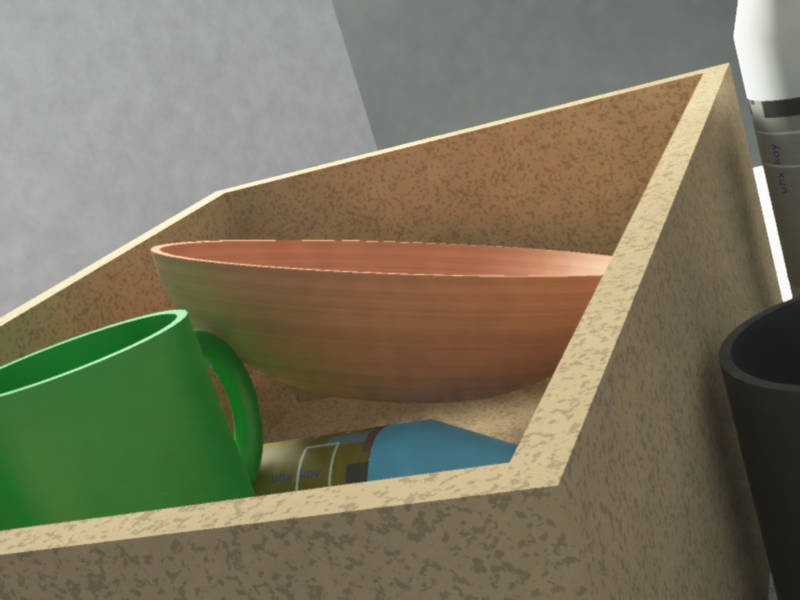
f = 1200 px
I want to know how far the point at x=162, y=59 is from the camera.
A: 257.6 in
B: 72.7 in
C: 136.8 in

C

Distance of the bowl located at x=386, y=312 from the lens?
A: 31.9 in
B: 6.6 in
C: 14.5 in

C

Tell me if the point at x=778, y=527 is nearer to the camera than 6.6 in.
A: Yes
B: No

B

